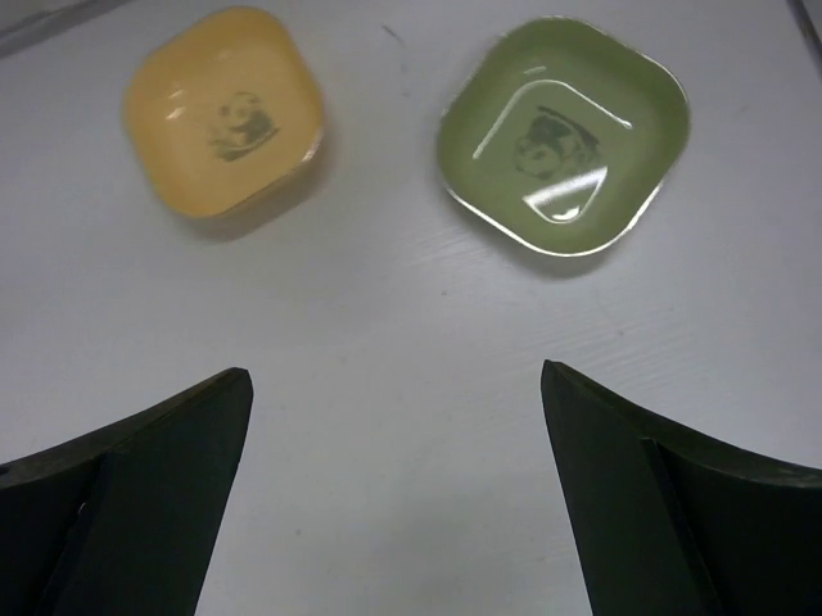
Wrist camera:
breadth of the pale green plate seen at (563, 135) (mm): 144
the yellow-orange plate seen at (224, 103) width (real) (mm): 142
